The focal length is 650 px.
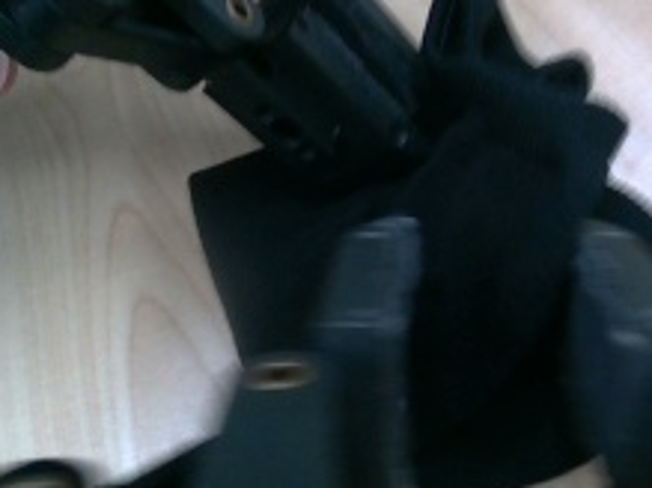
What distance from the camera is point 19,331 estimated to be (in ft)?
0.584

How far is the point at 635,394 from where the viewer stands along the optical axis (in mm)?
68

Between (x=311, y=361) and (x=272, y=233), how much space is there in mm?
56

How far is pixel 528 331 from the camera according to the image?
0.089m

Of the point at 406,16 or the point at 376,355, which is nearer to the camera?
the point at 376,355

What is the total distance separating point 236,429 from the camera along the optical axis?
2.47 inches

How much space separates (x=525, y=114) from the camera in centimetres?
9.5

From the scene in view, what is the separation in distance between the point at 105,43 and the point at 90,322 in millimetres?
102

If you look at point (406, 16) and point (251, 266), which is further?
point (406, 16)

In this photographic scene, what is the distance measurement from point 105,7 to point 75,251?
11.4 cm

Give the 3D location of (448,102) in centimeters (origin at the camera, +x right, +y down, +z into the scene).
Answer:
(2.1, -2.5, 11.1)

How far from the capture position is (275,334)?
11.8 cm

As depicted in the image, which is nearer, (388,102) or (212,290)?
(388,102)

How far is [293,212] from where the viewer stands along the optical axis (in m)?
0.125

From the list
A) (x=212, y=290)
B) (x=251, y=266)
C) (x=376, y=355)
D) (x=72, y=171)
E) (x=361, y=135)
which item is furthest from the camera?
(x=72, y=171)

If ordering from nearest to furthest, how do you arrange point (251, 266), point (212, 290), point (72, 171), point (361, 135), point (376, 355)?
point (376, 355), point (361, 135), point (251, 266), point (212, 290), point (72, 171)

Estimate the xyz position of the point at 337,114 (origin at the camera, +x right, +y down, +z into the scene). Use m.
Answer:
(0.002, -0.020, 0.101)

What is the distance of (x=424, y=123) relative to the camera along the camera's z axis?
11.6cm

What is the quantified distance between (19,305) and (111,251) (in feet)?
0.091

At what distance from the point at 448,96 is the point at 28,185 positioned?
0.444ft

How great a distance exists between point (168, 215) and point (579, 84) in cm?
10.7

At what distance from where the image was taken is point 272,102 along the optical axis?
0.100m

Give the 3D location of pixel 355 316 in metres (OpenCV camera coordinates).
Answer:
(0.004, 0.008, 0.075)
